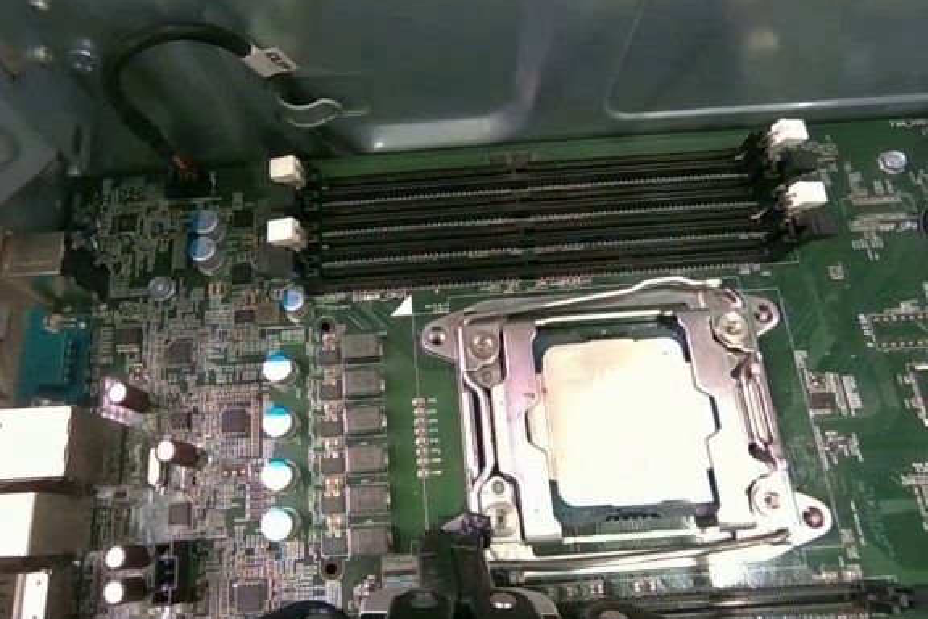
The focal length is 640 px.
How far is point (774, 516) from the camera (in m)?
0.162
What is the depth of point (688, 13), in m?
0.161
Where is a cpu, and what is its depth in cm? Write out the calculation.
Pixel: (622, 416)
Endpoints: (623, 337), (623, 505)
Span in pixels = 505 - 337 = 168 px
Physical span ≈ 4.4 cm
Depth = focal length × physical span / span in pixels = 640 × 4.4 / 168 = 16.8 cm
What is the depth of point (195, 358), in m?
0.188
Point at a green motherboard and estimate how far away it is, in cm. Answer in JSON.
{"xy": [219, 400], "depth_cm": 18.4}
